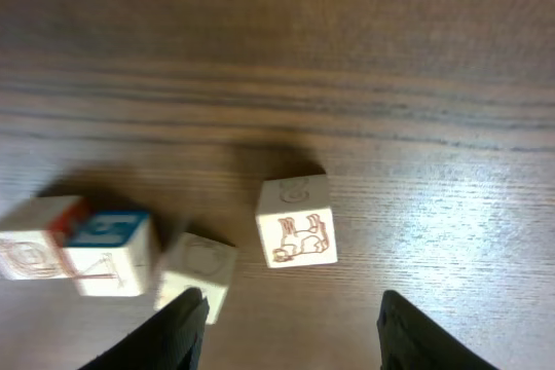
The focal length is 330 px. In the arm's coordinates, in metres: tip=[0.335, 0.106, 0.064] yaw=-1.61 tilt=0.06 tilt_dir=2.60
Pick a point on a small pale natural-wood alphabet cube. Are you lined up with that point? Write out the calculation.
Small pale natural-wood alphabet cube: at (294, 211)
Where the gripper would land: (293, 220)
Offset right in the picture ≈ 0.001 m
Offset up in the picture ≈ 0.004 m
Picture right, in the arm's axes = (cos(yaw), sin(yaw)) = (cos(-1.61), sin(-1.61)) = (-0.039, -0.999)
Picture up, in the arm's axes = (-sin(yaw), cos(yaw)) = (0.999, -0.039)
Move = offset right * picture right + offset up * picture up = 0.001 * (-0.039, -0.999) + 0.004 * (0.999, -0.039) = (0.004, -0.001) m
Target = tip + move = (0.335, 0.106) + (0.004, -0.001) = (0.339, 0.105) m
Distance to move = sqrt(0.004^2 + (-0.001)^2) = 0.004 m
Lined up (within 0.02 m)? 0.004 < 0.02, so yes
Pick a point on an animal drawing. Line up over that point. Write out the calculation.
Animal drawing: at (303, 242)
Where the gripper would land: (293, 220)
Offset right in the picture ≈ 0.004 m
Offset up in the picture ≈ -0.011 m
Picture right, in the arm's axes = (cos(yaw), sin(yaw)) = (cos(-1.61), sin(-1.61)) = (-0.039, -0.999)
Picture up, in the arm's axes = (-sin(yaw), cos(yaw)) = (0.999, -0.039)
Move = offset right * picture right + offset up * picture up = 0.004 * (-0.039, -0.999) + (-0.011) * (0.999, -0.039) = (-0.011, -0.004) m
Target = tip + move = (0.335, 0.106) + (-0.011, -0.004) = (0.324, 0.102) m
Distance to move = sqrt((-0.011)^2 + (-0.004)^2) = 0.012 m
Lined up before moving (within 0.02 m)? 0.012 < 0.02, so yes
